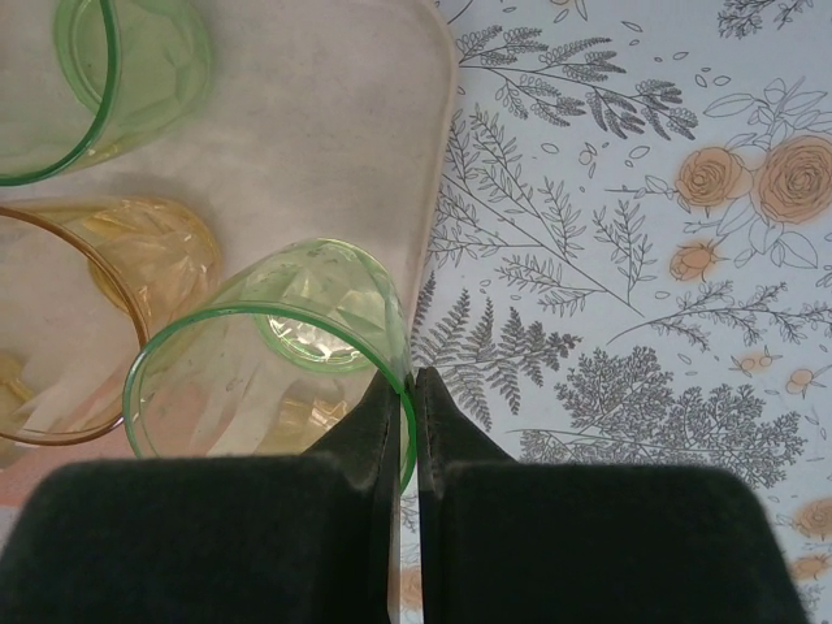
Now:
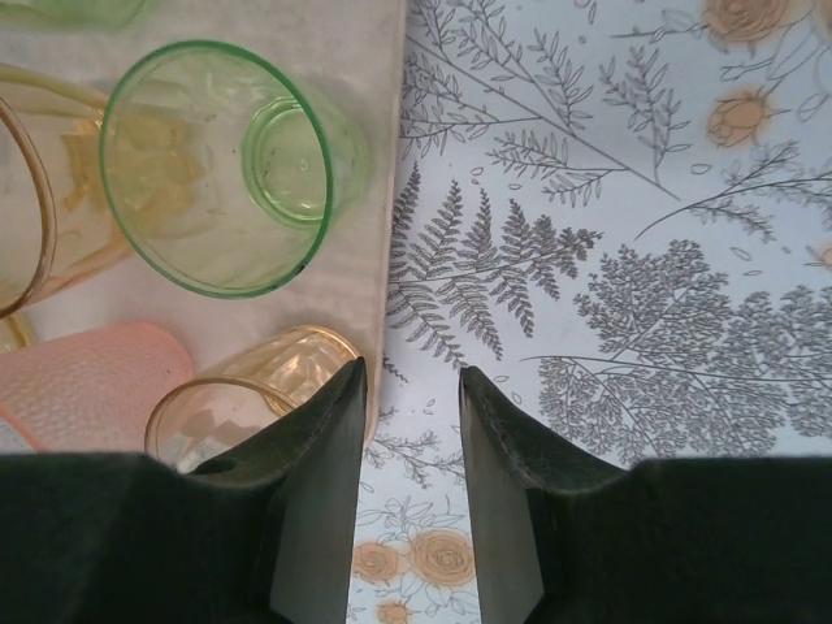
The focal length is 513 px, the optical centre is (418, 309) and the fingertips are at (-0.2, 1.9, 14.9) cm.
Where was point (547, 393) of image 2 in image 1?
[525, 457]
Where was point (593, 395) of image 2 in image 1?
[562, 459]
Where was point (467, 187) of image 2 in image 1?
[475, 295]
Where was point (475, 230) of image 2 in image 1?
[478, 329]
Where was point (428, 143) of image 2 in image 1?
[445, 257]
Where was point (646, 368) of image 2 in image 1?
[605, 440]
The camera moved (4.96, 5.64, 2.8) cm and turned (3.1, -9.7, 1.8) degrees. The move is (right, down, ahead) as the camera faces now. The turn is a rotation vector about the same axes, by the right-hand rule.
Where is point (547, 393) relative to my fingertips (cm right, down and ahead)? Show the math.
Match in image 1: (525, 457)
Lens distortion: small
With the camera's turn undone = (525, 457) rotated by (-3.1, 9.7, -1.8) degrees = (628, 491)
Shift in y = 491 - 393 = 98 px
Pixels from centre = 491 - 309 = 182 px
Depth = (focal length * move down - pixels from centre * move ahead) / shift = (513 * 5.64 - 182 * 2.8) / 98 = (2893.32 - 509.6) / 98 = 2383.72 / 98 = 24.3 cm
Right of the camera = (x - centre x) * depth / focal length = (547 - 418) * 24.3 / 513 = 6.1 cm
Down from the camera = (y - centre y) * depth / focal length = (393 - 309) * 24.3 / 513 = 4.0 cm
Offset = (right, down, depth) - fingertips = (6.1, 4.0, 24.3) - (-0.2, 1.9, 14.9) = (6.3, 2.1, 9.4) cm
Between the fingers? no
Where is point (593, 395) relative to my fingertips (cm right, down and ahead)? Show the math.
Match in image 1: (562, 459)
Lens distortion: small
With the camera's turn undone = (562, 459) rotated by (-3.1, 9.7, -1.8) degrees = (671, 495)
Shift in y = 495 - 395 = 100 px
Pixels from centre = 495 - 309 = 186 px
Depth = (focal length * move down - pixels from centre * move ahead) / shift = (513 * 5.64 - 186 * 2.8) / 100 = (2893.32 - 520.8) / 100 = 2372.52 / 100 = 23.7 cm
Right of the camera = (x - centre x) * depth / focal length = (593 - 418) * 23.7 / 513 = 8.1 cm
Down from the camera = (y - centre y) * depth / focal length = (395 - 309) * 23.7 / 513 = 4.0 cm
Offset = (right, down, depth) - fingertips = (8.1, 4.0, 23.7) - (-0.2, 1.9, 14.9) = (8.3, 2.1, 8.8) cm
Between the fingers? no
